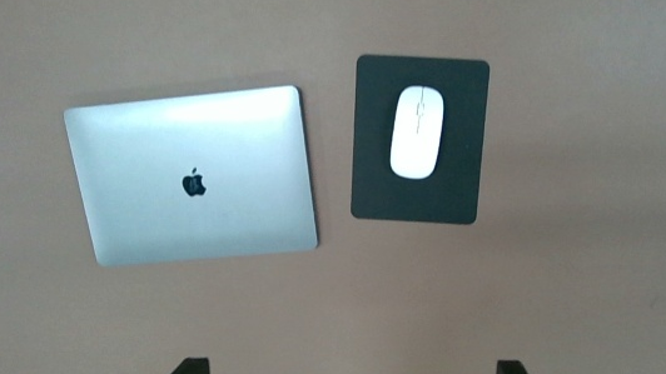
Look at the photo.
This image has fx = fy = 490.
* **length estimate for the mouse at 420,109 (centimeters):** 11.2
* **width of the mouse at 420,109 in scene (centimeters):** 6.0
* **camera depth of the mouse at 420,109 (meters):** 0.588
